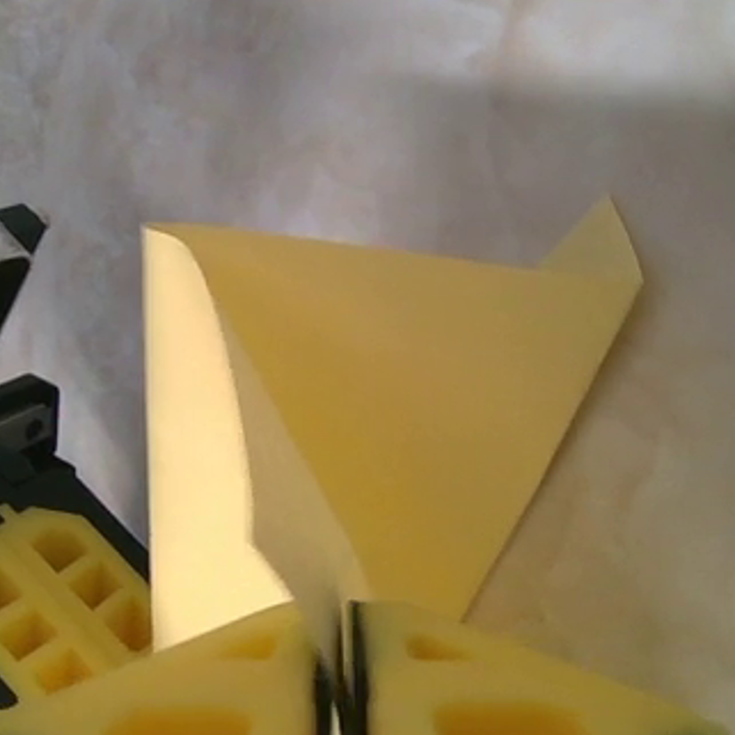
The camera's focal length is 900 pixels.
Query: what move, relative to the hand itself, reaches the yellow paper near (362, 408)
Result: 0.003 metres right, 0.001 metres up and 0.045 metres forward
